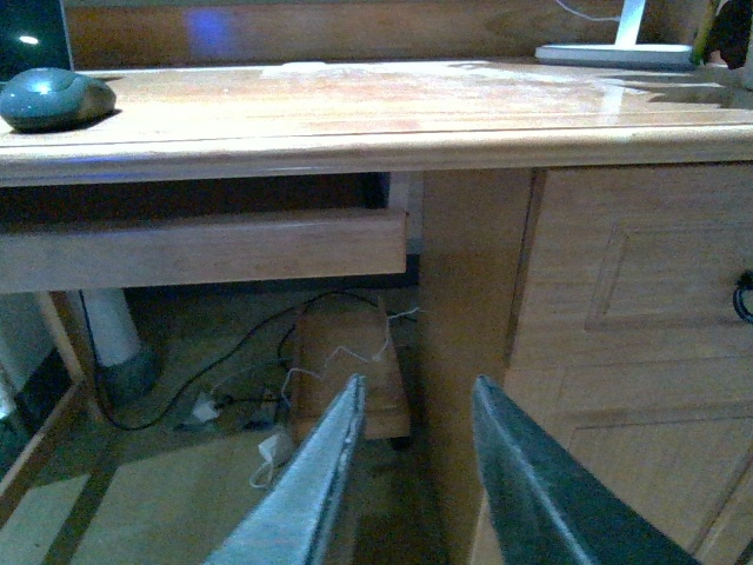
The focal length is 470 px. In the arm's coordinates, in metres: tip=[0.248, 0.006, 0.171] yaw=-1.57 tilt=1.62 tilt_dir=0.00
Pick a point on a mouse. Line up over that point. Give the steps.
Mouse: pixel (55, 97)
Where the gripper would land: (413, 412)
Gap right in the picture ≈ -0.241 m
Gap up in the picture ≈ 0.284 m
Picture right, in the arm's axes = (cos(yaw), sin(yaw)) = (cos(-1.57), sin(-1.57)) = (0.001, -1.000)
Picture up, in the arm's axes = (-sin(yaw), cos(yaw)) = (1.000, 0.001)
Move = gap right × picture right + gap up × picture up = -0.241 × (0.001, -1.000) + 0.284 × (1.000, 0.001) = (0.284, 0.241) m
New position = tip + move = (0.248, 0.006) + (0.284, 0.241) = (0.532, 0.247) m
Length of the move = √(0.284² + 0.241²) = 0.372 m
Lined up before moving (within 0.02 m)? 0.372 ≥ 0.02, so no
